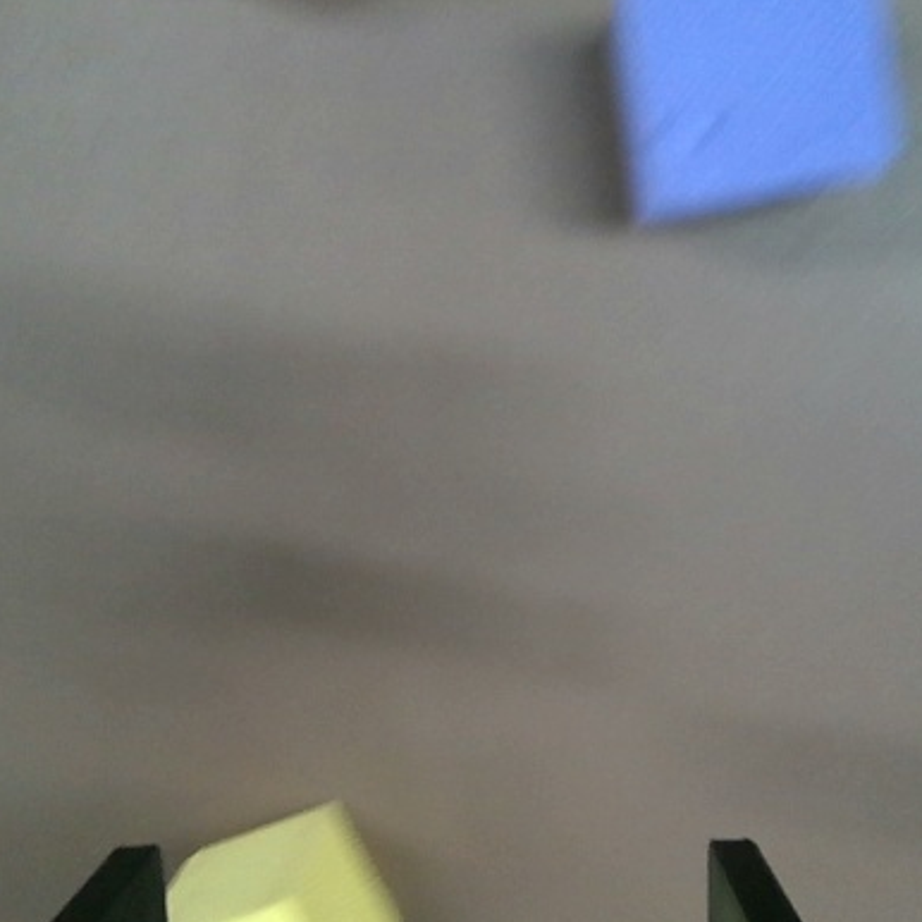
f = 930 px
Where does the blue block at (751, 46) sit relative to the end effector, in its frame, along all three axes, in centimeters? Number only. Count right and down and forward as positive.
7.2, -16.6, 7.8
I'd like the distance from the camera to the yellow foam cube at (285, 918). (in centimeters) Number only.
29.7
Work out how far left or right the yellow foam cube at (285, 918) is from the claw. (in centimeters) Number only. Positive means right.
-5.7
